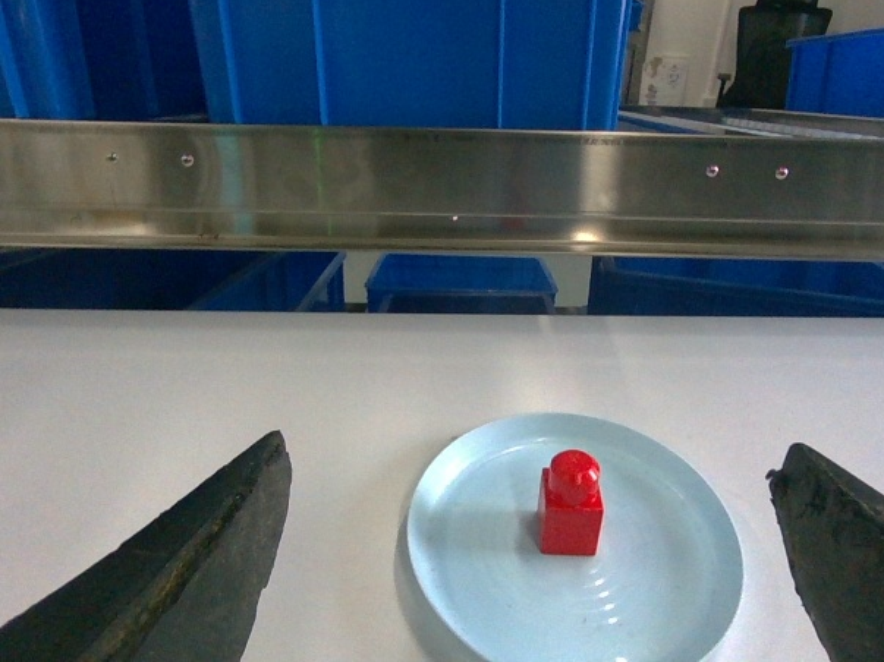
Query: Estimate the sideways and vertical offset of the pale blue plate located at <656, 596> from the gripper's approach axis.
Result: 8.0 cm right, 20.6 cm down
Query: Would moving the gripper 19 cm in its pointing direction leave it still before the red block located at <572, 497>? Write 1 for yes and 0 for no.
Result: 0
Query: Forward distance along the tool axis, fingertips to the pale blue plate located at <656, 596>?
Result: 11.5 cm
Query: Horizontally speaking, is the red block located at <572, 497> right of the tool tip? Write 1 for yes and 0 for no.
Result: 1
